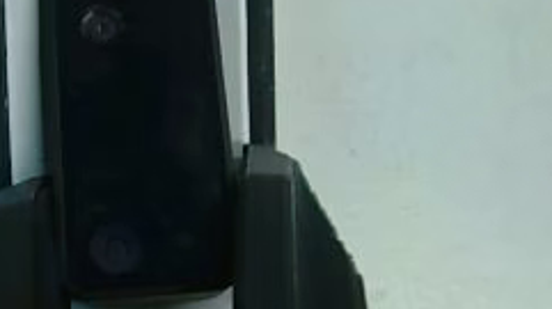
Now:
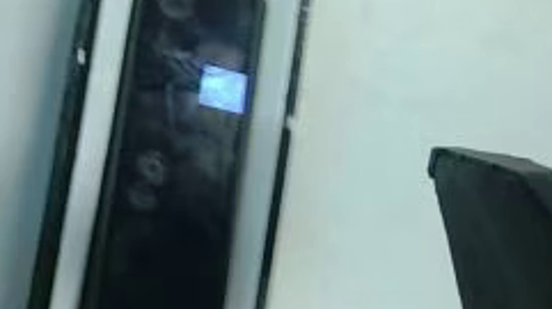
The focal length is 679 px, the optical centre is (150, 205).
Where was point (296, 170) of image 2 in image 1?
[281, 13]
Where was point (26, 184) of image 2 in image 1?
out of view
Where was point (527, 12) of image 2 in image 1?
out of view
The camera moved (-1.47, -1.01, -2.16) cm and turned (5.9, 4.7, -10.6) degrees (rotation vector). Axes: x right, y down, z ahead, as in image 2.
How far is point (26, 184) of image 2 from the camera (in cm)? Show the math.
Same point in image 1: out of view, so can't triangulate
Depth ≈ 15.8 cm
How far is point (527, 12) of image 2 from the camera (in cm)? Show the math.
Same point in image 1: out of view, so can't triangulate
Depth ≈ 17.5 cm
